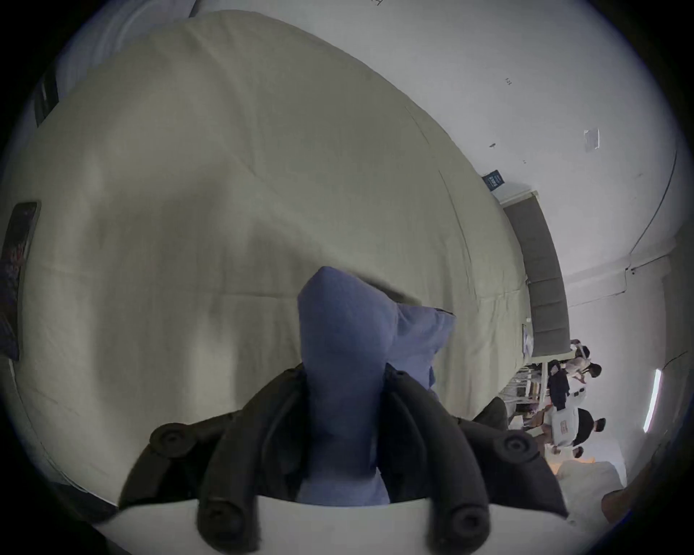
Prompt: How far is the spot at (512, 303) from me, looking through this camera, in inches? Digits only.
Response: 27.6

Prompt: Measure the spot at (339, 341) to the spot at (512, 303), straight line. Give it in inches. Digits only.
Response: 37.3

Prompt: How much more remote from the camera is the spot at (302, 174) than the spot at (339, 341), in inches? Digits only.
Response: 4.2

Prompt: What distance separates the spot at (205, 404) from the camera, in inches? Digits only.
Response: 4.0

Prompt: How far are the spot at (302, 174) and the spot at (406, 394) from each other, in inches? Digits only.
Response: 8.4

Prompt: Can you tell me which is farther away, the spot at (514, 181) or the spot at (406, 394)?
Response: spot at (514, 181)

